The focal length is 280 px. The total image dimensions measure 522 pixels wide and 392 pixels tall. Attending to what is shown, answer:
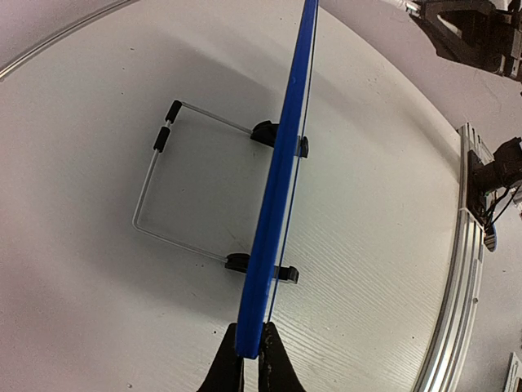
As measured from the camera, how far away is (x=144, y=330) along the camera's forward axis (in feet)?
0.71

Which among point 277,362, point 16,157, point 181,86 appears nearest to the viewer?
point 277,362

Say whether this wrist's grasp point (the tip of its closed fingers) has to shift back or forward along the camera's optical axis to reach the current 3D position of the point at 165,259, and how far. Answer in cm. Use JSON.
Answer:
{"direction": "forward", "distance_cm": 15.4}

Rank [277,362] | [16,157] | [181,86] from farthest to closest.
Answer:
[181,86], [16,157], [277,362]

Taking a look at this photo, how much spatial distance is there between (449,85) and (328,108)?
1.433ft

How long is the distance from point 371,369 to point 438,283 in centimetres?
19.3

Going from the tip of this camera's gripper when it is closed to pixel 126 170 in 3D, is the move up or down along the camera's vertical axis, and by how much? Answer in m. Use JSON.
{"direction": "up", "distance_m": 0.073}

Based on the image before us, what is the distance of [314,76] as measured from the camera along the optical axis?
0.43 metres

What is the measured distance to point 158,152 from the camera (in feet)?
0.93

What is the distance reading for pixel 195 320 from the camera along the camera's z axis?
23.6cm

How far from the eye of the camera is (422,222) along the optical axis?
1.295 ft

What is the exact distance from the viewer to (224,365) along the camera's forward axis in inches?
2.57

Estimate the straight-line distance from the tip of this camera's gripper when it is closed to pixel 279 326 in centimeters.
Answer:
18.9

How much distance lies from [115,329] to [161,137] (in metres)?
0.20

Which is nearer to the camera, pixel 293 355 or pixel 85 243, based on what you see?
pixel 85 243

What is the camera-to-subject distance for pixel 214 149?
0.31 meters

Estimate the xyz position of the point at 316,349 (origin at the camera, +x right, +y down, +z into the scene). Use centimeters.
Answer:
(6.7, 17.1, 26.1)

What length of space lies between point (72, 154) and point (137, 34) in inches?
8.48

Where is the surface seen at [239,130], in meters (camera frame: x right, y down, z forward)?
(-0.018, -0.074, 0.334)

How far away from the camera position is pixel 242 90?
0.36 m

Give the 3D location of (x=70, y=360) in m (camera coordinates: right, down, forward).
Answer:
(-0.165, 0.152, 0.179)

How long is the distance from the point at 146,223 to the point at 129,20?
0.33 metres

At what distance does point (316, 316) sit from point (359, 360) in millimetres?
86

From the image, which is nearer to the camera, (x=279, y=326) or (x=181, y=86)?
(x=279, y=326)

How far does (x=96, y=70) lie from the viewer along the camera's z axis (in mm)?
297

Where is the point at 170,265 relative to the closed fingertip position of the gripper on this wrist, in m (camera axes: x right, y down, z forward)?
(-0.079, 0.018, 0.154)
